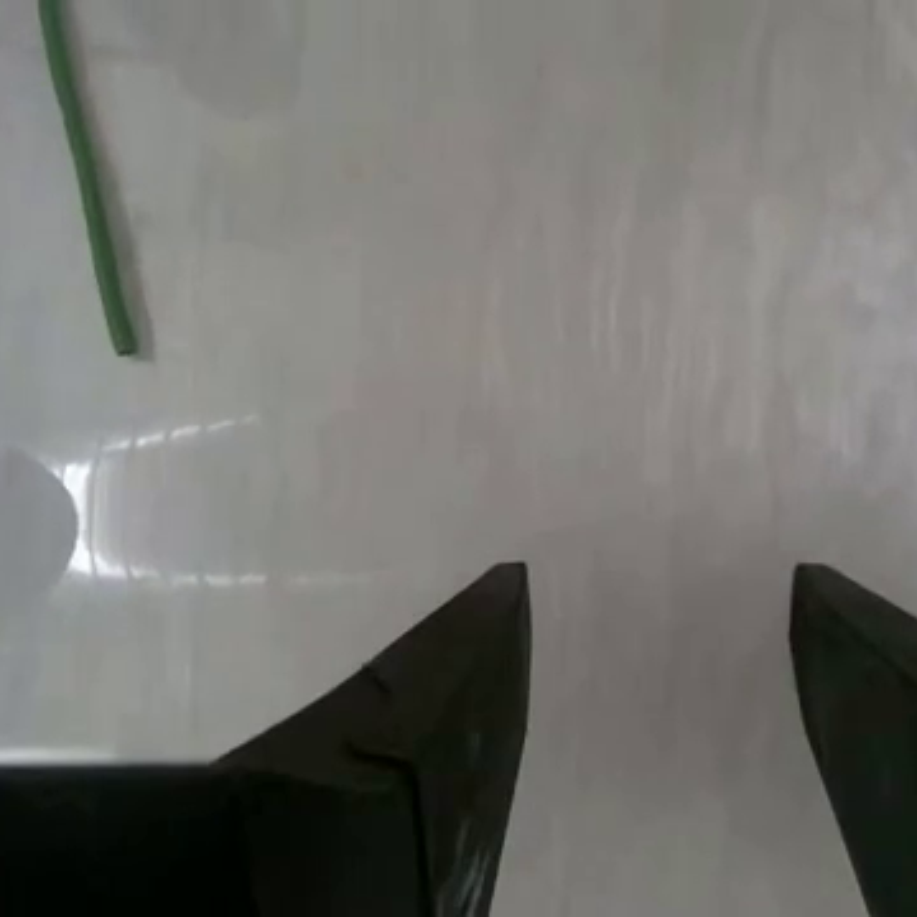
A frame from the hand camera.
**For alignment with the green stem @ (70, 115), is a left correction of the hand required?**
Yes

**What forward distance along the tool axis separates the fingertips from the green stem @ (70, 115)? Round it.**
11 centimetres

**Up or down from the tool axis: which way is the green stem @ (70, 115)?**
Up

